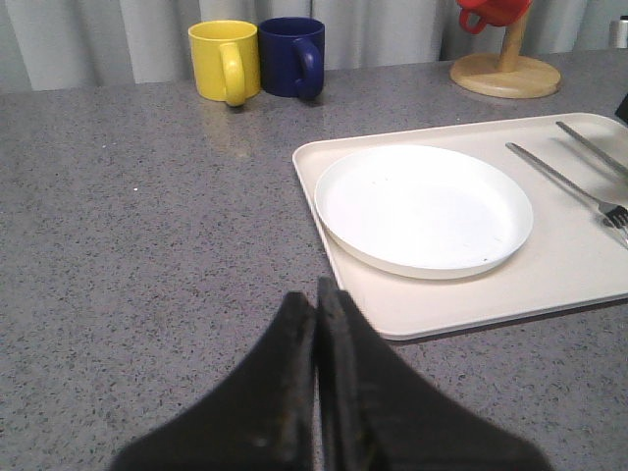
Between the spot at pixel 157,332 and the spot at pixel 584,52, how far is it (metres)? Just the number.
=> 0.792
how much further back is the spot at pixel 193,26 compared to the spot at pixel 341,455
Report lengths in metres. Just the number.
=> 0.543
Distance of the spot at pixel 141,109 from the lens (metres)? Just the number.
=> 0.611
What is the depth value of the spot at pixel 584,52 (metres)? Just the number.
=> 0.789
What's the camera's distance to the spot at pixel 157,332 (metres)? Just the number.
=> 0.325
Quick one: depth of the spot at pixel 511,296 (metres)? Just the number.
=> 0.349
